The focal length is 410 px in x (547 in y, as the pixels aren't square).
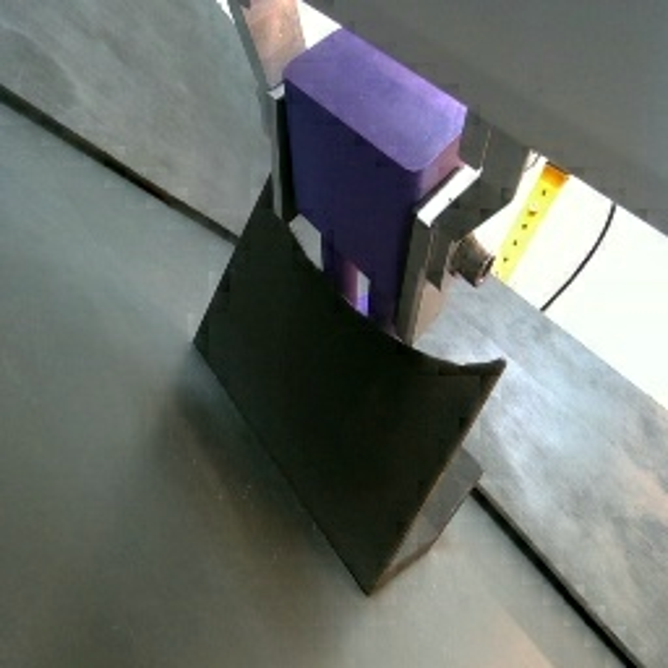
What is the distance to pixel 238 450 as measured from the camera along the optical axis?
0.507ft

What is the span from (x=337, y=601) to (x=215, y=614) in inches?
1.82

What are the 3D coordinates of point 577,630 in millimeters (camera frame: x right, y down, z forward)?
(164, 143, 264)

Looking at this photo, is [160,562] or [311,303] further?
[311,303]

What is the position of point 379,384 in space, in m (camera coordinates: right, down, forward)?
(0.019, 0.013, 0.148)

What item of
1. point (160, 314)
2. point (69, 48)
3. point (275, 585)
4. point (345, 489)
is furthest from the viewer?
point (69, 48)

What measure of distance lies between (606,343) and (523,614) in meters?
0.40

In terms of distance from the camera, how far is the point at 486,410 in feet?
1.23

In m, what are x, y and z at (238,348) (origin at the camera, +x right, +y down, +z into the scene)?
(-0.039, 0.004, 0.184)

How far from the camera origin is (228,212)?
45.4cm

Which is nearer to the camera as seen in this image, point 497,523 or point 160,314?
point 160,314

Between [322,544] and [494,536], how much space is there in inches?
7.97

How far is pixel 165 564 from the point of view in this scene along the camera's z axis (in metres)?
0.10

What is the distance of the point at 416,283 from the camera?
121mm

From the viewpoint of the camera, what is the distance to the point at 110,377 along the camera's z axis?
5.30 inches

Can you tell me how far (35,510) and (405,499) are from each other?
0.10 metres

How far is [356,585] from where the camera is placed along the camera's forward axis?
5.54 inches

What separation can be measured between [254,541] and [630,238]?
56.9 centimetres

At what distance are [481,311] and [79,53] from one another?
0.41 meters

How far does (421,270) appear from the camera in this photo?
0.12 meters

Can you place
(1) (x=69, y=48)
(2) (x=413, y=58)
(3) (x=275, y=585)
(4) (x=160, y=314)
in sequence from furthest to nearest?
(1) (x=69, y=48)
(4) (x=160, y=314)
(3) (x=275, y=585)
(2) (x=413, y=58)

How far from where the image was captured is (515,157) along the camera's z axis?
0.294ft

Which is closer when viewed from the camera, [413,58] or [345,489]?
[413,58]
